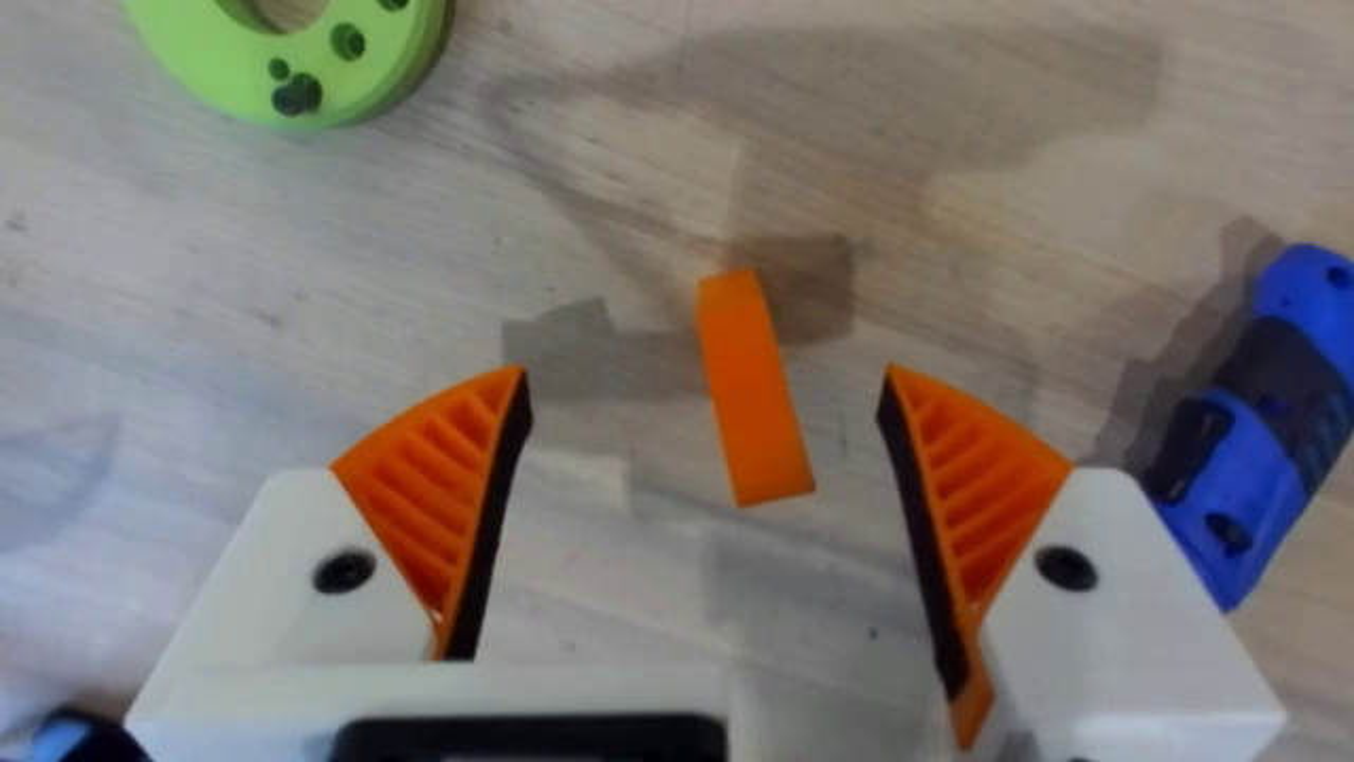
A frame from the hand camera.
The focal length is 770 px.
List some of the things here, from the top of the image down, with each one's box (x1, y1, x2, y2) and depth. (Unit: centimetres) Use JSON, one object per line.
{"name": "green plastic ring", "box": [127, 0, 453, 129], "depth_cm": 22.6}
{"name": "blue cordless screwdriver", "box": [1140, 243, 1354, 612], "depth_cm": 24.4}

